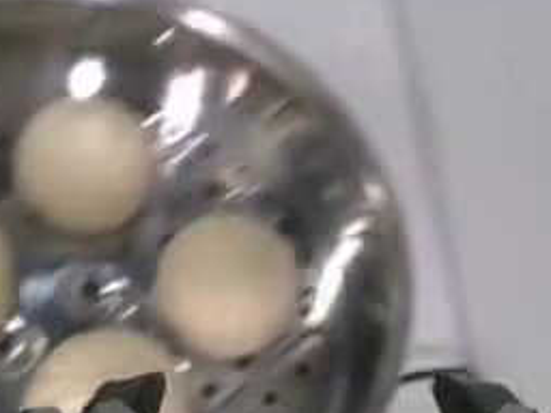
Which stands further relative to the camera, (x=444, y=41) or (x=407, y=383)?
(x=444, y=41)

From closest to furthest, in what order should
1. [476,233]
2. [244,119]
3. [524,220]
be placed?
1. [244,119]
2. [524,220]
3. [476,233]

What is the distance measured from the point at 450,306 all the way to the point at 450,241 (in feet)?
0.211

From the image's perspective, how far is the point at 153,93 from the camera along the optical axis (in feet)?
1.430

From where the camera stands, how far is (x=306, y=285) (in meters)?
0.386

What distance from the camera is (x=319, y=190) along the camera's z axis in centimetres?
38.8

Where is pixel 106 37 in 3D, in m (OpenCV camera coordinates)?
(-0.098, -0.098, 0.410)

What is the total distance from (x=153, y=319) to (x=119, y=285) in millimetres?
27

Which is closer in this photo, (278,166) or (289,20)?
(278,166)

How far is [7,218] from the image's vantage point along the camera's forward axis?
0.377m

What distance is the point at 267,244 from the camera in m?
0.361

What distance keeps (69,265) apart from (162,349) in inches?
2.95

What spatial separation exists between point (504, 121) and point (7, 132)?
0.389 metres

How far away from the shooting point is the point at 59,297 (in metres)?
0.362

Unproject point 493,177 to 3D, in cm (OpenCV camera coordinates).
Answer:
(18.1, -2.4, 58.7)

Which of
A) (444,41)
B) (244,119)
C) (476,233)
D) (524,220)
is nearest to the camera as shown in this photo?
(244,119)

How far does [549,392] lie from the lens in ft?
1.582

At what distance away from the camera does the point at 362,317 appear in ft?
1.115

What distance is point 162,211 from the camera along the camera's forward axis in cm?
40.3

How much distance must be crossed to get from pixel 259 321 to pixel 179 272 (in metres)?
0.047

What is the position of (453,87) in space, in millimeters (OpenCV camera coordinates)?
(170, -114, 678)

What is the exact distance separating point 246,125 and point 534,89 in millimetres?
254

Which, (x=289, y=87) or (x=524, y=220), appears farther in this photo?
(x=524, y=220)
